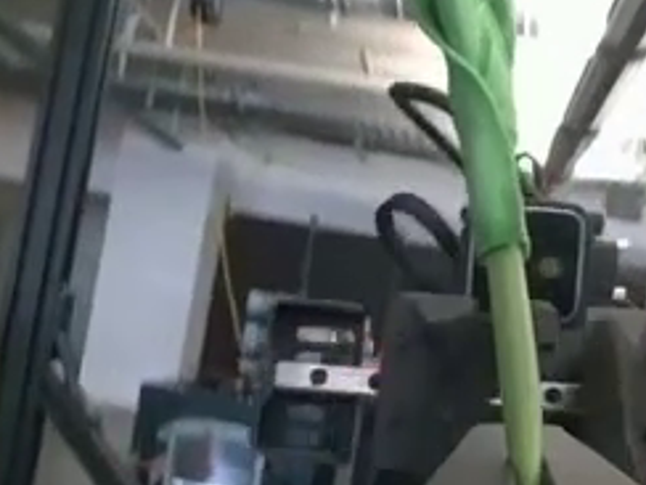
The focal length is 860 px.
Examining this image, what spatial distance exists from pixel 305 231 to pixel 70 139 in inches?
155.81

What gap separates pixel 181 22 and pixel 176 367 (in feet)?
6.090

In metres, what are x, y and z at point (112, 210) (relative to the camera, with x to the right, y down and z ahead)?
(-1.125, -0.160, 4.910)

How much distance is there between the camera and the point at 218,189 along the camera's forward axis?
189.80 inches

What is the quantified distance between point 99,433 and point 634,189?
438.3 cm

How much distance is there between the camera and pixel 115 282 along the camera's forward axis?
484.2cm

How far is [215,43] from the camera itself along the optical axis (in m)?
4.832

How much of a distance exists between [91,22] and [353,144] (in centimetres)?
406.3

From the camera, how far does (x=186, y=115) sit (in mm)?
4891

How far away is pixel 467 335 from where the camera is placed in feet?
0.780

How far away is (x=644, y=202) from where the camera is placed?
4.547 meters

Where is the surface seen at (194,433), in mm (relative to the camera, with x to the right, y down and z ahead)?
(-372, 569, 2574)

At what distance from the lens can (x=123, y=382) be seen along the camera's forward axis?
15.545ft

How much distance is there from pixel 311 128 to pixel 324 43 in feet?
1.486

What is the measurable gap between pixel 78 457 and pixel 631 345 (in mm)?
490

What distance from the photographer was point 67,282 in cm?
67.4

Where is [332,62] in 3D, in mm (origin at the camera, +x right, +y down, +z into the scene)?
(70, -953, 4714)

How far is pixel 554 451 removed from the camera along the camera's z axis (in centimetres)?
9.3
